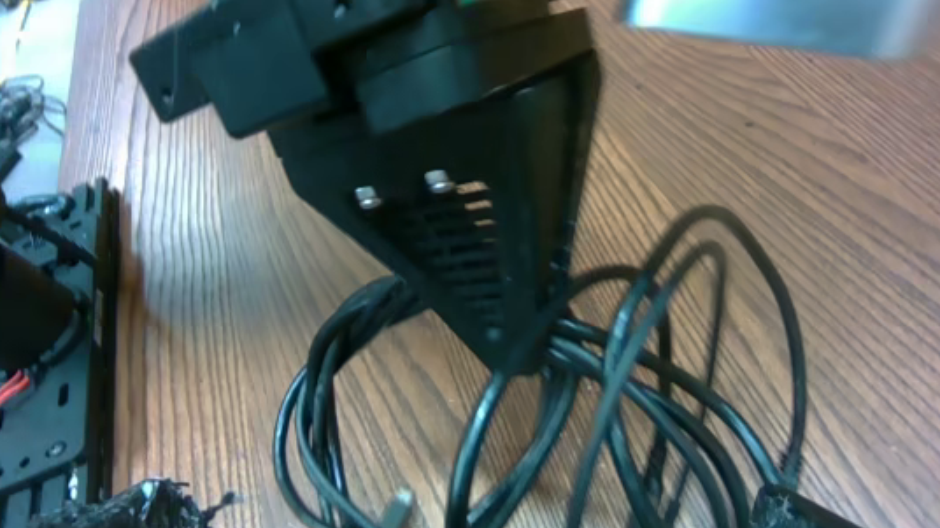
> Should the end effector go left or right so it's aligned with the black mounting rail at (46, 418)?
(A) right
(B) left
B
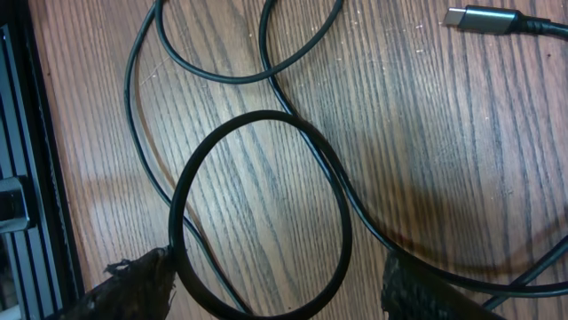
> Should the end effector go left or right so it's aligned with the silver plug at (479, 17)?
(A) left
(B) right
B
